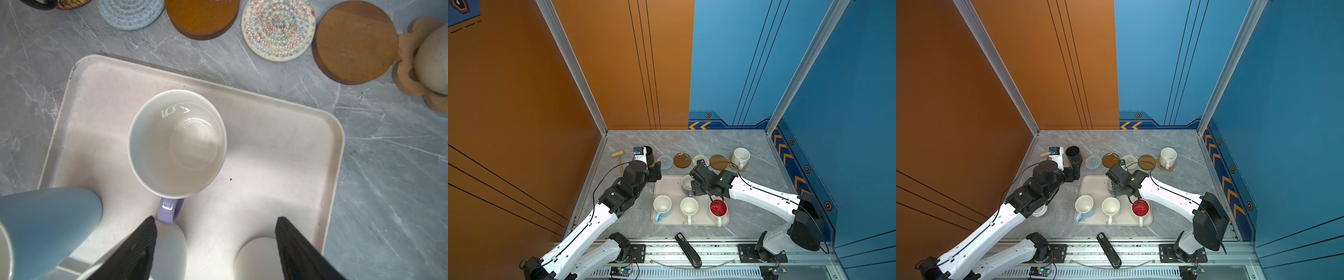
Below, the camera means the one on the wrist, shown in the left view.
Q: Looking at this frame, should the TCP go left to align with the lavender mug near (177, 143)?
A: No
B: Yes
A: B
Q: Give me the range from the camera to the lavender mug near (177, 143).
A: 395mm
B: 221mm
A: B
